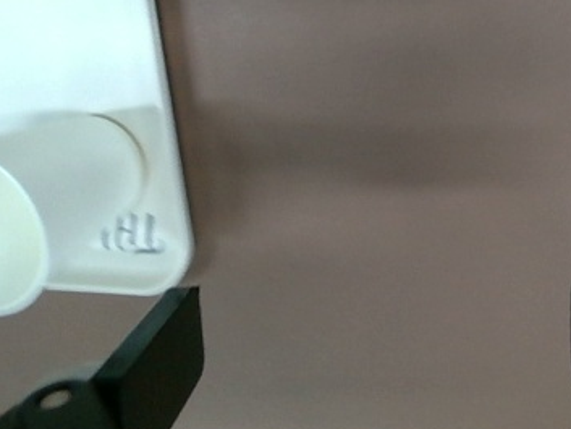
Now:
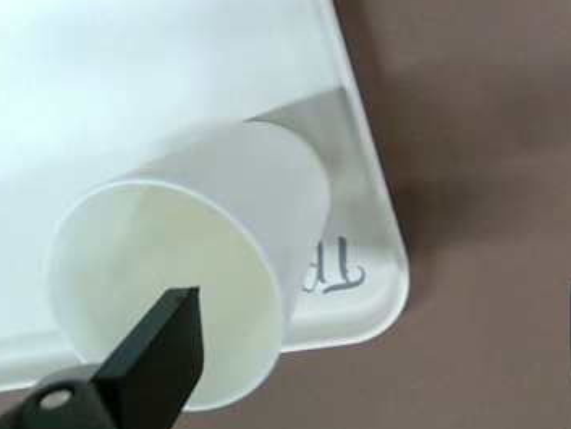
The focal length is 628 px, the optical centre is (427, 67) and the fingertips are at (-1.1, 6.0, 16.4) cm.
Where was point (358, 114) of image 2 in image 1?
[169, 129]
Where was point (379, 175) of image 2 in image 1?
[180, 176]
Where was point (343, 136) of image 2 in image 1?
[158, 142]
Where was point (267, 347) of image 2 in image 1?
[28, 282]
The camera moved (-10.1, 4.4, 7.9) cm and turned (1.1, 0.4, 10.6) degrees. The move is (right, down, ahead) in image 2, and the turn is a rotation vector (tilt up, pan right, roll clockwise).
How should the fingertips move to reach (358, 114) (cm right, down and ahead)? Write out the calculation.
Same point in image 1: (169, 129)
Lens distortion: small
Without the rotation = (169, 129) rotated by (-1.1, -0.4, -10.6) degrees = (180, 188)
Shift in x = 180 - 358 = -178 px
Pixels from centre = 180 - 427 = -247 px
Depth = (focal length * move right - pixels from centre * move ahead) / shift = (628 * (-10.1) - (-247) * 7.9) / (-178) = (-6342.8 - (-1951.3)) / (-178) = -4391.5 / (-178) = 24.7 cm
Right of the camera = (x - centre x) * depth / focal length = (358 - 427) * 24.7 / 628 = -2.7 cm
Down from the camera = (y - centre y) * depth / focal length = (114 - 67) * 24.7 / 628 = 1.8 cm
From the fingertips = (right, down, depth) - fingertips = (-2.7, 1.8, 24.7) - (-1.1, 6.0, 16.4) = (-1.6, -4.2, 8.3) cm
Between the fingers? no
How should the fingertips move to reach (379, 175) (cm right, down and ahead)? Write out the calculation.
Same point in image 1: (180, 176)
Lens distortion: small
Without the rotation = (180, 176) rotated by (-1.1, -0.4, -10.6) degrees = (199, 233)
Shift in x = 199 - 379 = -180 px
Pixels from centre = 199 - 427 = -228 px
Depth = (focal length * move right - pixels from centre * move ahead) / shift = (628 * (-10.1) - (-228) * 7.9) / (-180) = (-6342.8 - (-1801.2)) / (-180) = -4541.6 / (-180) = 25.2 cm
Right of the camera = (x - centre x) * depth / focal length = (379 - 427) * 25.2 / 628 = -1.9 cm
Down from the camera = (y - centre y) * depth / focal length = (175 - 67) * 25.2 / 628 = 4.3 cm
From the fingertips = (right, down, depth) - fingertips = (-1.9, 4.3, 25.2) - (-1.1, 6.0, 16.4) = (-0.8, -1.7, 8.8) cm
Between the fingers? no
